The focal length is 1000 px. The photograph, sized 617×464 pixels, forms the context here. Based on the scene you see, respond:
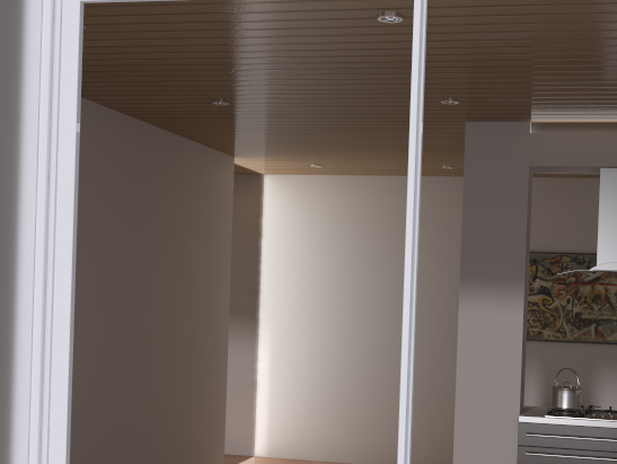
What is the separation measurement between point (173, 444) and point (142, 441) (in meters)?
0.53

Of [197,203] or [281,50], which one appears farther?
[197,203]

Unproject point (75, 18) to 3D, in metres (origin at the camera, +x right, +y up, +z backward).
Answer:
(-0.70, 0.64, -3.13)

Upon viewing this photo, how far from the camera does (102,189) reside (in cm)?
626

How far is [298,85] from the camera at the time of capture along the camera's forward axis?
5.35m

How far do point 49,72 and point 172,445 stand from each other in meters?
4.66

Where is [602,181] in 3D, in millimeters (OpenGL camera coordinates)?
(1795, 311, -6036)

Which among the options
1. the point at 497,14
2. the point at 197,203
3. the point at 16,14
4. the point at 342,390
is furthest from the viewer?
the point at 342,390

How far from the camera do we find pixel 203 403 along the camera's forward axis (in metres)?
7.88

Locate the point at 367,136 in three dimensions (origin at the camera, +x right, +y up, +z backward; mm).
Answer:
(409, 661, -6984)

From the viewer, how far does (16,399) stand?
10.1 feet

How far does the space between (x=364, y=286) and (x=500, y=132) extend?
3.43 m

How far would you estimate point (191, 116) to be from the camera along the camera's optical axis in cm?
652

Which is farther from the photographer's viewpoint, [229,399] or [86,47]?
[229,399]

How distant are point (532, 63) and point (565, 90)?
64 cm

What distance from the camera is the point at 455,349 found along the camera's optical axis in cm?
907

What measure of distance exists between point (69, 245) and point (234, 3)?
1276 millimetres

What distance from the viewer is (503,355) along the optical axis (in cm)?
606

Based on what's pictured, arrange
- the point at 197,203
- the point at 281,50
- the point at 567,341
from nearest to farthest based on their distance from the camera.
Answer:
the point at 281,50 < the point at 197,203 < the point at 567,341

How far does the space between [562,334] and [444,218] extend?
150cm

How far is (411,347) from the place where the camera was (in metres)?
2.81

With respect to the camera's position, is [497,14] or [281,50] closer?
[497,14]

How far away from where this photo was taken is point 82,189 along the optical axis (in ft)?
19.8
